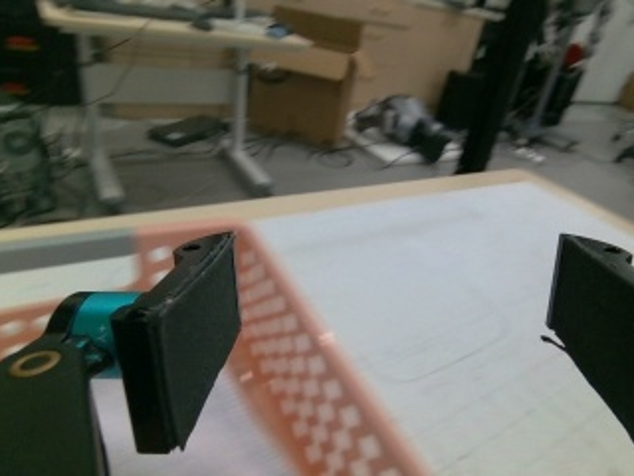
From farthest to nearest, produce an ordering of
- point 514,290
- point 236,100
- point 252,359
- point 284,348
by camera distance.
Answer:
point 236,100 → point 514,290 → point 252,359 → point 284,348

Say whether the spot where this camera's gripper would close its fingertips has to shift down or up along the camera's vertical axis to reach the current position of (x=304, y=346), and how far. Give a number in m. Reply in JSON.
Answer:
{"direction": "down", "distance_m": 0.045}

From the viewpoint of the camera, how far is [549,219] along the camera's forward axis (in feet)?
1.808

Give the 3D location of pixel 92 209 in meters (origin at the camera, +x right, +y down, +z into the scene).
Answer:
(-0.789, -0.102, 1.583)

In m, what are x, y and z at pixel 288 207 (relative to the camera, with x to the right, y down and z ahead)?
(-0.032, -0.036, 0.508)

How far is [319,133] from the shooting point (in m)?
2.397

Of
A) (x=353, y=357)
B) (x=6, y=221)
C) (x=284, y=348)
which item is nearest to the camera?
(x=284, y=348)

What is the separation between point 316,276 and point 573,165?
3.156m

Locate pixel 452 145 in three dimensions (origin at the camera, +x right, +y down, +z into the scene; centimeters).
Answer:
(87.6, -59.4, 270.6)

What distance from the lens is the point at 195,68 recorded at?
1.821 meters

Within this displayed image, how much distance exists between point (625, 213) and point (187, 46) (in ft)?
7.897

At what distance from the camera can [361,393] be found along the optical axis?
0.173 m

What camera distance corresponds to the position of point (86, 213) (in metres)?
1.554

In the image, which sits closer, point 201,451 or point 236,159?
point 201,451

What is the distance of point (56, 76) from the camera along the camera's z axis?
2291mm

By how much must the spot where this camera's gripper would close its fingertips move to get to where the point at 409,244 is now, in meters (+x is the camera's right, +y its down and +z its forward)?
(0.078, 0.000, 0.331)

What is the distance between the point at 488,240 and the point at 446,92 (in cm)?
284.9

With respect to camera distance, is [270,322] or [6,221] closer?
[270,322]

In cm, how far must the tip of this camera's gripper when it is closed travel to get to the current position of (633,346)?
5.7

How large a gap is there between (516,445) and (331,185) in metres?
1.815

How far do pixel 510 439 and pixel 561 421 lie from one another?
4.6cm

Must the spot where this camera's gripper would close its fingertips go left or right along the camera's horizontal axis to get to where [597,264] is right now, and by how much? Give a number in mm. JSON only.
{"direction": "right", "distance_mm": 36}

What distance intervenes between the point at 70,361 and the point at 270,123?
2.455 meters

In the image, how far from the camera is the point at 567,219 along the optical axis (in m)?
0.560

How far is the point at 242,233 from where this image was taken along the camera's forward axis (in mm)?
266

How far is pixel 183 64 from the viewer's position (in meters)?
1.833

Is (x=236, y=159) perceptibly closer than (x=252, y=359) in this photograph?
No
